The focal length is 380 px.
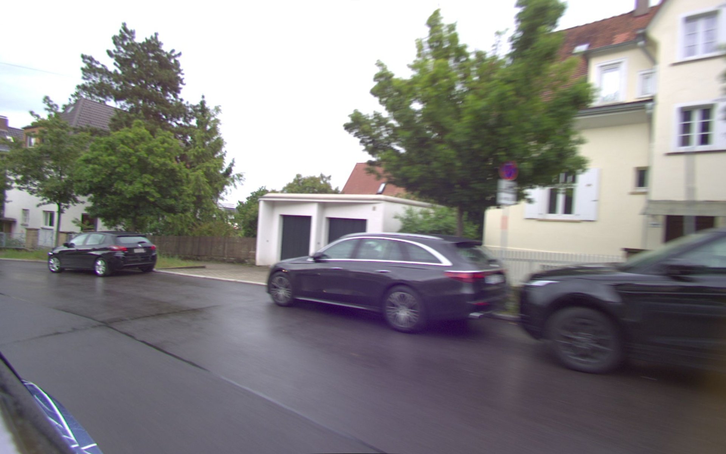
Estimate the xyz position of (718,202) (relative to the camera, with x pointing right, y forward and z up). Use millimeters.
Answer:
(9040, 9453, 575)

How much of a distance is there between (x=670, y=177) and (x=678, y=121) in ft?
4.80

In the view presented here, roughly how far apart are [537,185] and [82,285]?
1225 centimetres

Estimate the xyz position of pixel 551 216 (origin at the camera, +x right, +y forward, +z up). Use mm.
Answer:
(6622, 12844, 312)

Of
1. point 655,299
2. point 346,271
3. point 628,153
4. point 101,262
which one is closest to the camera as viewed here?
point 655,299

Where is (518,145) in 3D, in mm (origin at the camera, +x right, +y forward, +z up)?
(3000, 7001, 1439)

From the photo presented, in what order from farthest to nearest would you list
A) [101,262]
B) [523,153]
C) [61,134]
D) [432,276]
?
[61,134] → [101,262] → [523,153] → [432,276]

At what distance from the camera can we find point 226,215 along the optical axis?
25055mm

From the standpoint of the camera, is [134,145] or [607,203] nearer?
[607,203]

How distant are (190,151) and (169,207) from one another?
10.5 m

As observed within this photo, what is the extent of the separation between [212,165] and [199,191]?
6.51 feet

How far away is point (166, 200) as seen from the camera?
56.0 ft

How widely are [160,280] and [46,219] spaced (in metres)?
23.1

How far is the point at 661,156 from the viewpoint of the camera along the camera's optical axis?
1028cm

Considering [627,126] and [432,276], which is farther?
[627,126]

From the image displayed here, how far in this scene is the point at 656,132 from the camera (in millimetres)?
10854

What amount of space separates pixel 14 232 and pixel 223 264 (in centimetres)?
2387

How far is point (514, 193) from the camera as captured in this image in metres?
7.36

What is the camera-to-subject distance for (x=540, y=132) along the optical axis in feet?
23.7

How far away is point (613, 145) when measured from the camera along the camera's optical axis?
11.6m

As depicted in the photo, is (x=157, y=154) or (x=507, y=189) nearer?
(x=507, y=189)

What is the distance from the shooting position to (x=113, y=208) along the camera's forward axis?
15.8m

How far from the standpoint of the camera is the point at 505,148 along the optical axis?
23.5ft
